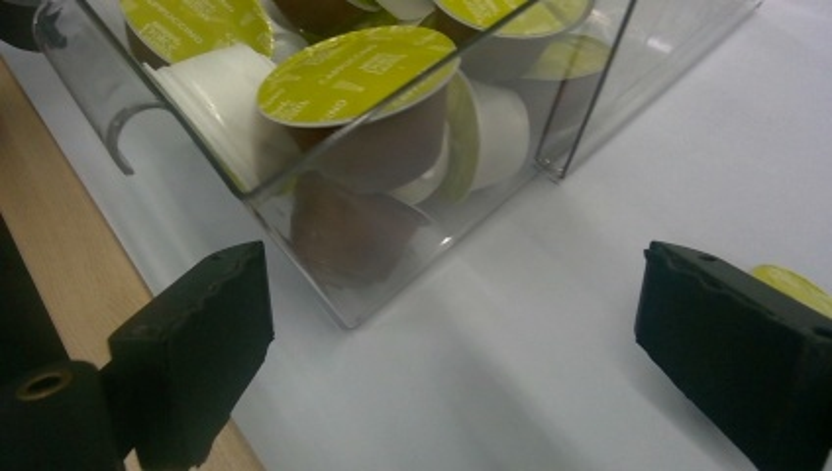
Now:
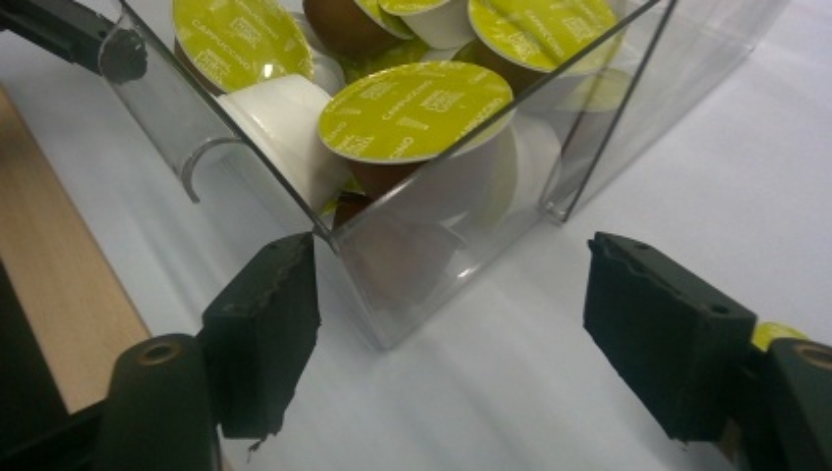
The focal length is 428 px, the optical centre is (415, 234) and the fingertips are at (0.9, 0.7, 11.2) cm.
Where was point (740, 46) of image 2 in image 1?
[741, 1]
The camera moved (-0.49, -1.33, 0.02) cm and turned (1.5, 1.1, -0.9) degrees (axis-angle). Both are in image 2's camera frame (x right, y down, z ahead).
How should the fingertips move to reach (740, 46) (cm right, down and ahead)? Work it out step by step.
Match in image 1: (741, 1)
Lens distortion: small
Corrected for the turn = (741, 1) rotated by (-1.5, -1.1, 0.9) degrees = (727, 23)
Shift in y = 23 - 46 = -23 px
Pixels from centre = 23 - 234 = -211 px
Depth = (focal length × move down - pixels from centre × move ahead) / shift = (428 × (-1.33) - (-211) × 0.02) / (-23) = (-569.24 - (-4.22)) / (-23) = -565.02 / (-23) = 24.6 cm
Right of the camera ≈ 18.9 cm
Down from the camera ≈ -11.0 cm
From the fingertips = (right, down, depth) - fingertips = (18.9, -11.0, 24.6) - (0.9, 0.7, 11.2) = (18.0, -11.7, 13.4) cm
Between the fingers? no
